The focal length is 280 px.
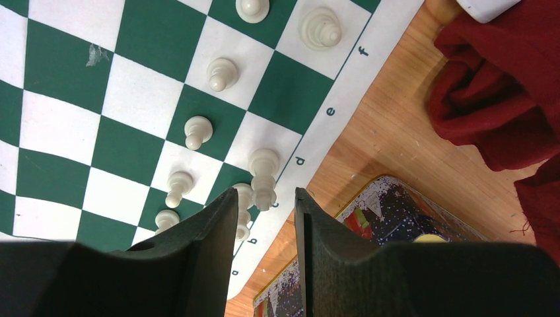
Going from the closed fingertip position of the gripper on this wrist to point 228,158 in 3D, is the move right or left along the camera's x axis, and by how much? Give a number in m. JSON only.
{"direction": "left", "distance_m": 0.025}

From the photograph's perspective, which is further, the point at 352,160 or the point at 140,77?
the point at 352,160

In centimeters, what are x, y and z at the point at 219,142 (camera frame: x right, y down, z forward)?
(-3.5, -0.9, 17.1)

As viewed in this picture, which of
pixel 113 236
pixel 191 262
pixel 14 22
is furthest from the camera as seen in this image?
pixel 113 236

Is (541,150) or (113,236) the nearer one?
(541,150)

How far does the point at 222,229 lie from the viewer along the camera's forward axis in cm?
10.1

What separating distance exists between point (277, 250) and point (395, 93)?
141 mm

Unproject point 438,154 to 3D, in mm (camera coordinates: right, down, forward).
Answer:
(107, -2, 186)

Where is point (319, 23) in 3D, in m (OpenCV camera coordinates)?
(0.020, -0.062, 0.132)

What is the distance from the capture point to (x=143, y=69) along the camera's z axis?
148 mm

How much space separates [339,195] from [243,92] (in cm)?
9.7

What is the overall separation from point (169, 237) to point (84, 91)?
118 mm

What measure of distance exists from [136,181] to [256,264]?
4.35 inches

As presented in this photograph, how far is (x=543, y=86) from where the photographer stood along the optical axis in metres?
0.108

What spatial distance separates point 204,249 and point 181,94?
0.104 meters

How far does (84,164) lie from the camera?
173 millimetres

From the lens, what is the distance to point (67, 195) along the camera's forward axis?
0.183 m

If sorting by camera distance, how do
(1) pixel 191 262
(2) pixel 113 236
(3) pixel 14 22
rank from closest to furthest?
(1) pixel 191 262, (3) pixel 14 22, (2) pixel 113 236

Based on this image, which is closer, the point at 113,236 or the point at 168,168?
the point at 168,168

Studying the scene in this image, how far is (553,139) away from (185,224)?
16.1 centimetres

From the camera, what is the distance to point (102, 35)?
0.140m

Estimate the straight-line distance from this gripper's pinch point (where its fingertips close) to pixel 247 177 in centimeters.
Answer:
3.9

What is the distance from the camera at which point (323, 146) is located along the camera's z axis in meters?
0.177

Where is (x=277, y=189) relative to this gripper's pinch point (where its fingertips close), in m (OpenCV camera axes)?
(0.006, 0.003, 0.042)

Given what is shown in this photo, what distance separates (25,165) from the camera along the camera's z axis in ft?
0.558

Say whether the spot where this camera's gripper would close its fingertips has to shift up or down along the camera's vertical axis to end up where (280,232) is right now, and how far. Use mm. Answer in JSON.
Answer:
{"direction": "down", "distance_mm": 37}

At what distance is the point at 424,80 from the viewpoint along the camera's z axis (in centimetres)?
16.2
